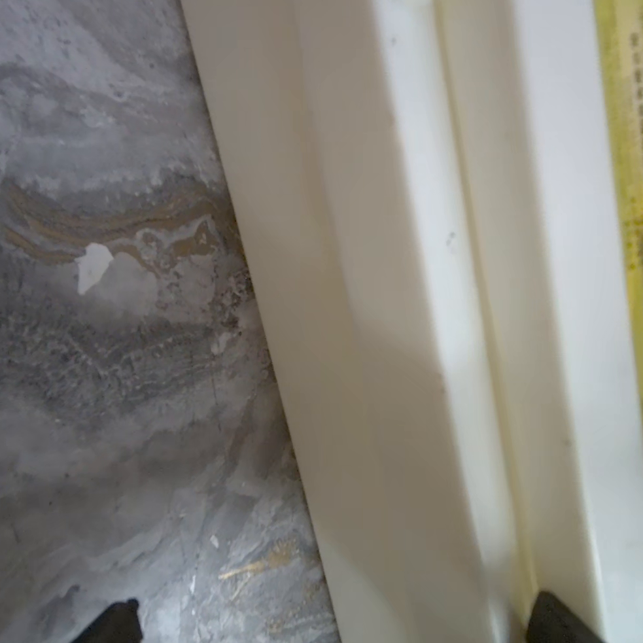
**Question:** The yellow-green label, relative to the gripper: left side or right side? Tell me briefly.
**Answer:** Pretty sure it's right.

**Question:** Vertical offset of the yellow-green label w.r.t. gripper axis, gripper frame. Round it. Tell me briefly.
**Answer:** Approximately 10 centimeters up.

**Question:** How much approach distance remains between the fingertips and the yellow-green label? Round it. Tell me briefly.
**Answer:** 4 centimeters forward.

